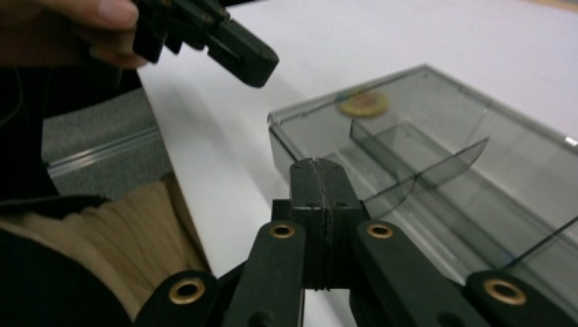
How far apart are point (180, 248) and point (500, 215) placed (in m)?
0.233

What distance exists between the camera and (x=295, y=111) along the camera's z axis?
177 millimetres

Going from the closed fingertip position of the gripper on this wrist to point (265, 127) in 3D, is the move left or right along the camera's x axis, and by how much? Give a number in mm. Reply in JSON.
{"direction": "left", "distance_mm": 28}

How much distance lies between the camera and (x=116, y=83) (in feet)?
0.760

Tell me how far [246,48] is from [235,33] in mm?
11

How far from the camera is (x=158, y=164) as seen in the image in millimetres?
1138

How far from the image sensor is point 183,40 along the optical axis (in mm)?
174

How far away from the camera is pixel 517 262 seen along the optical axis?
14.8cm

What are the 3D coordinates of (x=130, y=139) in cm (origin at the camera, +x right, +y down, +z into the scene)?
(-67.0, -10.0, 124.9)

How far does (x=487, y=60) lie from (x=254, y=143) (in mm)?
254

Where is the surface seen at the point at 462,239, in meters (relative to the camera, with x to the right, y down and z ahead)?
(0.097, 0.042, 0.164)

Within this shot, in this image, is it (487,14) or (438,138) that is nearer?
(438,138)

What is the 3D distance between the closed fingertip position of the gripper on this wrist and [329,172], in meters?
0.019

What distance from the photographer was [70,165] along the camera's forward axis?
1.154 m

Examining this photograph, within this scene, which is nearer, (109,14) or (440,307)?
(440,307)

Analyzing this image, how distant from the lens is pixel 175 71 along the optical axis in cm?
32.7

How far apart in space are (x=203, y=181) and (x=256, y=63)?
0.089 m

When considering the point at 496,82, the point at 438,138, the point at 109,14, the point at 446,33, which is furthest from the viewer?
the point at 446,33

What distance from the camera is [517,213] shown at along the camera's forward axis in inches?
6.80

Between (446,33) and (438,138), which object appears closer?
(438,138)

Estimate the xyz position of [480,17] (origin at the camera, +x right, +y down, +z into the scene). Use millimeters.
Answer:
(245, -187, 376)

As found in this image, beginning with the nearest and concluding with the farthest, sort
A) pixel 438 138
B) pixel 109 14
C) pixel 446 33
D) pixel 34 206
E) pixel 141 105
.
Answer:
pixel 109 14
pixel 438 138
pixel 34 206
pixel 446 33
pixel 141 105

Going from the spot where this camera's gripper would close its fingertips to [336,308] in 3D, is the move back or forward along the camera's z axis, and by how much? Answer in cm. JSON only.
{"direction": "forward", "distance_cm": 3.0}

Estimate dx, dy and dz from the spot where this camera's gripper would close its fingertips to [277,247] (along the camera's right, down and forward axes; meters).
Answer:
(-0.011, 0.011, -0.052)

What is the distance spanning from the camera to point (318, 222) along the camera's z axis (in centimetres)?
7.3

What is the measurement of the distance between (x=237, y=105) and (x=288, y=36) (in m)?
0.154

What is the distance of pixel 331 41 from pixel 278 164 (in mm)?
227
